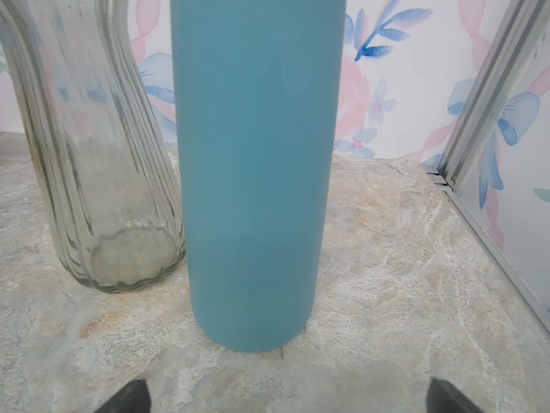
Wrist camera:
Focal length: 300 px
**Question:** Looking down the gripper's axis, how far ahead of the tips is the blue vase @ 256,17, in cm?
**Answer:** 7.0 centimetres

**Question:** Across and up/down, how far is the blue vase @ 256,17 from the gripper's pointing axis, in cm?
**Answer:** left 1.0 centimetres; up 10.3 centimetres

